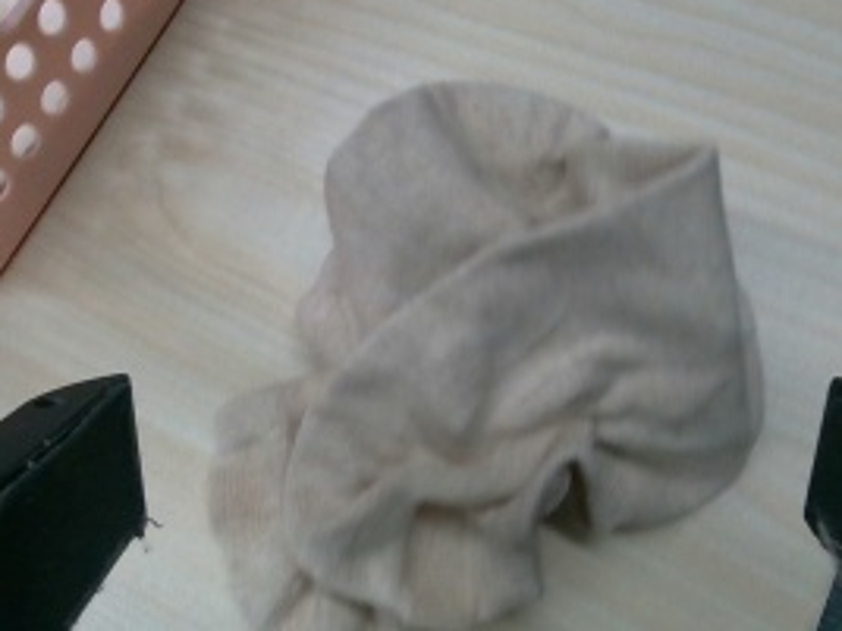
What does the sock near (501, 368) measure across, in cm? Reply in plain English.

The real width of the sock near (501, 368) is roughly 13.7 centimetres.

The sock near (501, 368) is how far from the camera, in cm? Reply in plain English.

In this image, the depth of the sock near (501, 368) is roughly 16.2 centimetres.

